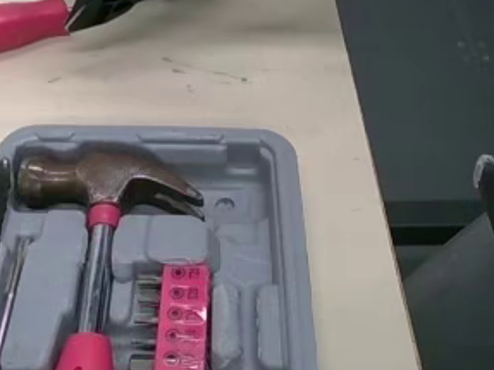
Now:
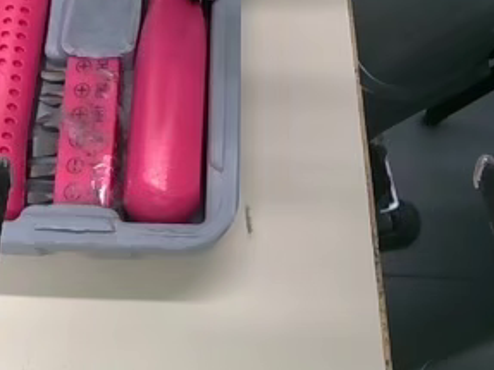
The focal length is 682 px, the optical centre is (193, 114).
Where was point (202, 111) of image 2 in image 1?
out of view
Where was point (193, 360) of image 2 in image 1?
out of view
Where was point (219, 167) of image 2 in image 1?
out of view
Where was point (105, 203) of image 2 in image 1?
out of view
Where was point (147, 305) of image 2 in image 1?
out of view
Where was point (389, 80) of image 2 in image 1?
out of view
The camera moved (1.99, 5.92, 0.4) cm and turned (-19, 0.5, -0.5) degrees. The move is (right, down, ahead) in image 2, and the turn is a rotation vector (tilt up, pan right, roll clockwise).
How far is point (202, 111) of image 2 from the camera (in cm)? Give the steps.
Same point in image 1: out of view, so can't triangulate
Depth ~ 20.1 cm
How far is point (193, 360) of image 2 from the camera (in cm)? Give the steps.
Same point in image 1: out of view, so can't triangulate
Depth ~ 18.1 cm
